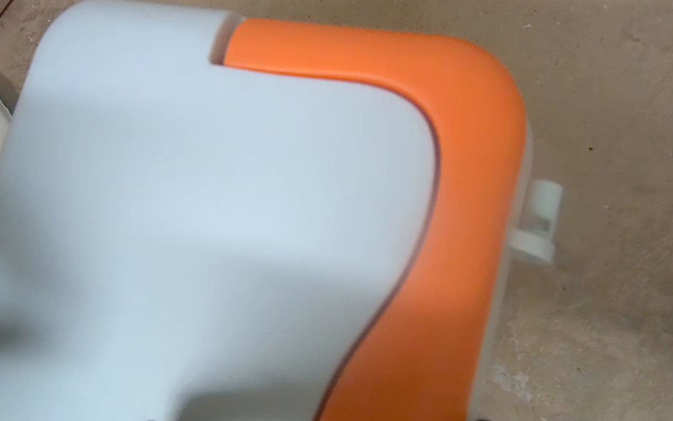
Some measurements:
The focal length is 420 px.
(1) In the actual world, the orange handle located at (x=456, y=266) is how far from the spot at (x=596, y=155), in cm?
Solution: 18.3 centimeters
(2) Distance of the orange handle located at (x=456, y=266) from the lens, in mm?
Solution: 91 millimeters
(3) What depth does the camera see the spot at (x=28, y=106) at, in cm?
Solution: 12.3 centimeters
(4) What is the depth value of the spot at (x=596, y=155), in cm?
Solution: 23.0 centimeters
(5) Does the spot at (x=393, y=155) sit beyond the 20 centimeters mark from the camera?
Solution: no
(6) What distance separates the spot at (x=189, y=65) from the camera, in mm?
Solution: 112 millimeters
